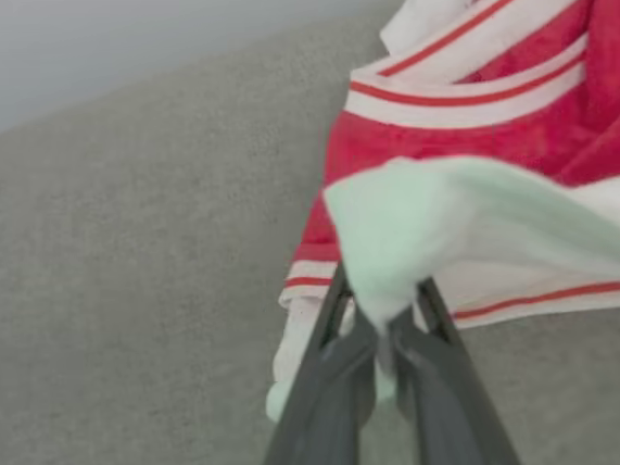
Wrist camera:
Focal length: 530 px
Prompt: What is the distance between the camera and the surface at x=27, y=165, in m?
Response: About 0.322 m.

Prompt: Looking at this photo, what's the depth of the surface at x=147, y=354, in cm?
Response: About 24.6 cm.

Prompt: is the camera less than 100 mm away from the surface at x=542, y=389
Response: No.

